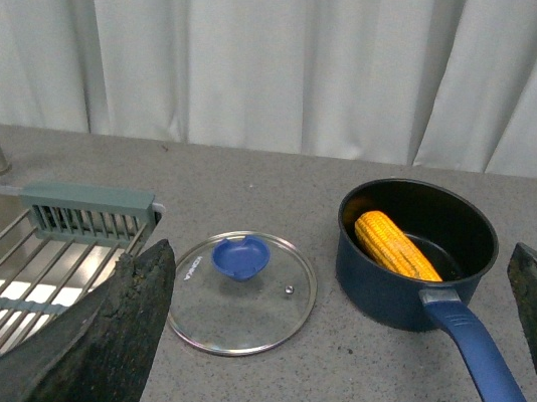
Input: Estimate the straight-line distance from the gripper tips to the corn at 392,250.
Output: Around 13.8 in.
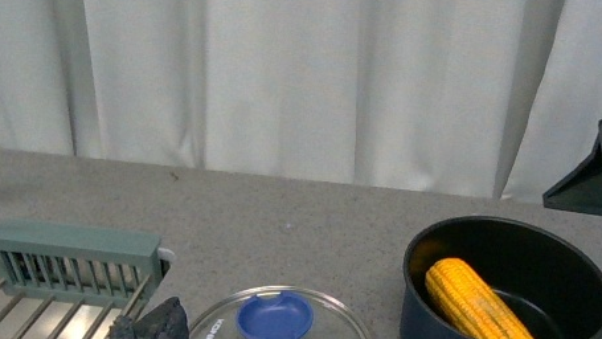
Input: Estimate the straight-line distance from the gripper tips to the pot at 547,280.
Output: Around 17.1 in.
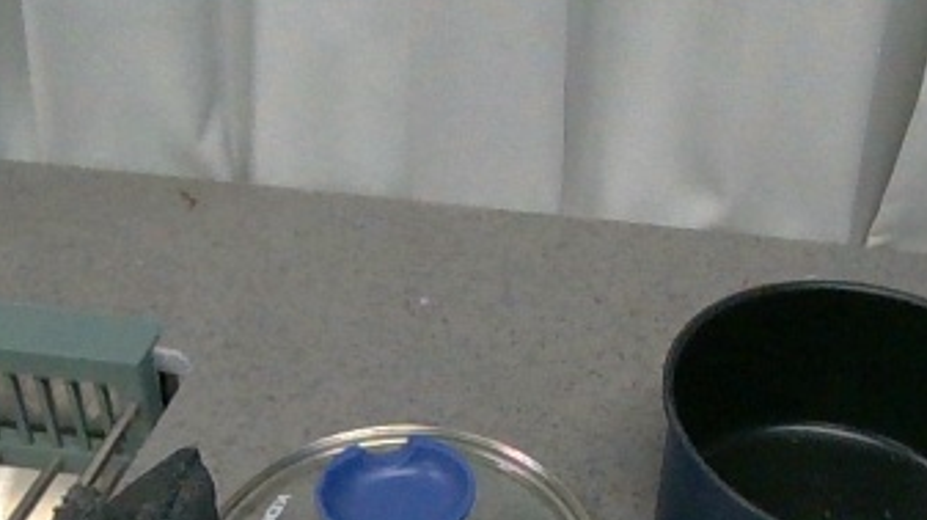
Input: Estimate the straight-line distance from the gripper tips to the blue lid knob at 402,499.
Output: Around 13.5 in.
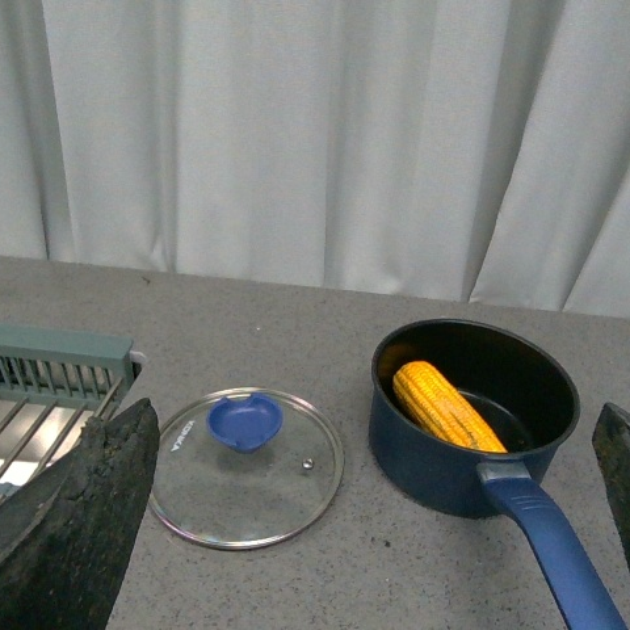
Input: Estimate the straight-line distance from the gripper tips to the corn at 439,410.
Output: Around 13.9 in.
